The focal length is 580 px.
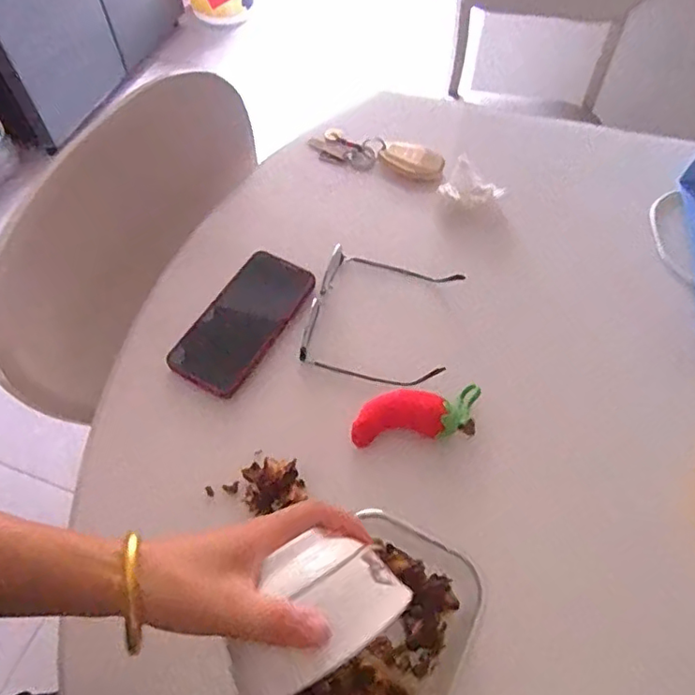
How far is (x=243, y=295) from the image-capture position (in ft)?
2.029

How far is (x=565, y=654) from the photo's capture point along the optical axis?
49.6 cm

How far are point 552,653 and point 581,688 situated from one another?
0.032 meters

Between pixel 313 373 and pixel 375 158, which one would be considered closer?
pixel 313 373

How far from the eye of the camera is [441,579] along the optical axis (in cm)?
47.1

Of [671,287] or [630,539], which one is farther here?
[671,287]

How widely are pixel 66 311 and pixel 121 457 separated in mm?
242

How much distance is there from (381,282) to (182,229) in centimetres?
26.0

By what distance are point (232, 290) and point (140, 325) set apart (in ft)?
0.334

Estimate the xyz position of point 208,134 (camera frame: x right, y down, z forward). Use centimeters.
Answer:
(-16.2, -24.8, 67.7)

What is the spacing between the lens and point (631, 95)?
1265 mm

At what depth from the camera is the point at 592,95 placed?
4.262 ft

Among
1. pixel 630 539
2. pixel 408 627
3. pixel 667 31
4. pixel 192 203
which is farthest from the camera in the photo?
pixel 667 31

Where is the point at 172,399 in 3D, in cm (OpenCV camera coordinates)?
(-16.8, 5.0, 56.1)

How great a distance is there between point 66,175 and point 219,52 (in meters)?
1.943

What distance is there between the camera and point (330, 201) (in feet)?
2.295

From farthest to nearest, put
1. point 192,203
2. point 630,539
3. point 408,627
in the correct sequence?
point 192,203 > point 630,539 > point 408,627

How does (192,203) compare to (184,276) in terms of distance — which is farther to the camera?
(192,203)

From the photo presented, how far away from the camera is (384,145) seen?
732 millimetres

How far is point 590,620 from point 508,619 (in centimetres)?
7.1

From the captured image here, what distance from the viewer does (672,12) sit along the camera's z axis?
1151mm

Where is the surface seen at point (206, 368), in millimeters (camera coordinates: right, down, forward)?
(-139, 21, 576)

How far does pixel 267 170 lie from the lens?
733mm
